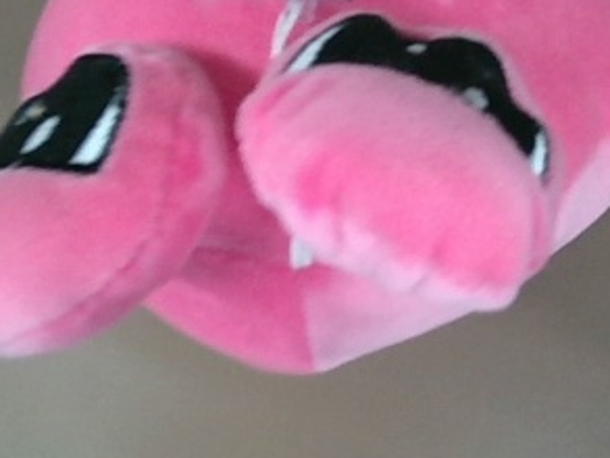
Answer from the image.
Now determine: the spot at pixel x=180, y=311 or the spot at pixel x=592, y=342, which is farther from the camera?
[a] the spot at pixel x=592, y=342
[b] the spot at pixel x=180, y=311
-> a
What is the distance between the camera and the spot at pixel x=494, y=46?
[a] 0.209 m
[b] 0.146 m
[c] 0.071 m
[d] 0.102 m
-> b
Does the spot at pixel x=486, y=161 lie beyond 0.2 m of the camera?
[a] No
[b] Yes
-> a
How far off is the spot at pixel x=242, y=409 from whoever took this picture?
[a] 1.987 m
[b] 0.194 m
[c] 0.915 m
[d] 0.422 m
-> d
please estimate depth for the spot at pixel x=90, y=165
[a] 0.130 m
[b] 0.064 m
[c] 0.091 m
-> a
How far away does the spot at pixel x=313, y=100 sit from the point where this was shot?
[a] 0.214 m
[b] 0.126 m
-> b
